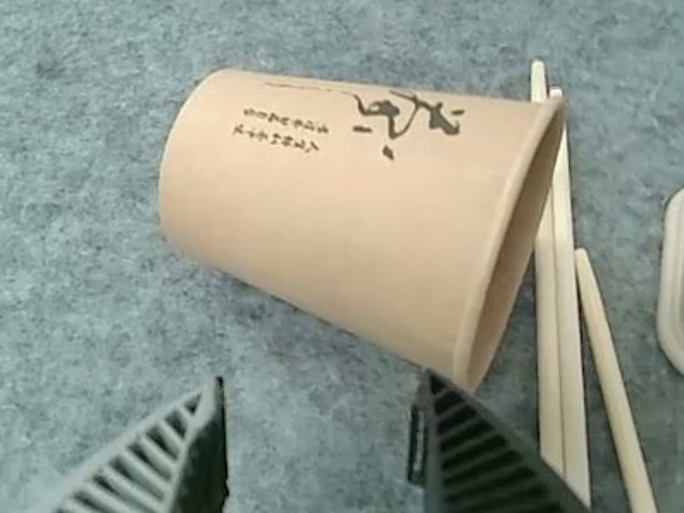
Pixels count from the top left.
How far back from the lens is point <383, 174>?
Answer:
Around 15.1 cm
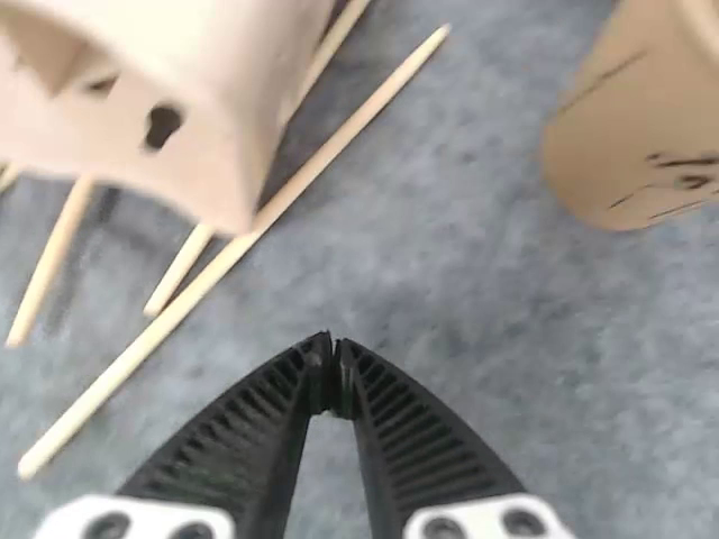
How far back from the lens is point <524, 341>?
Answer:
Around 16.2 cm
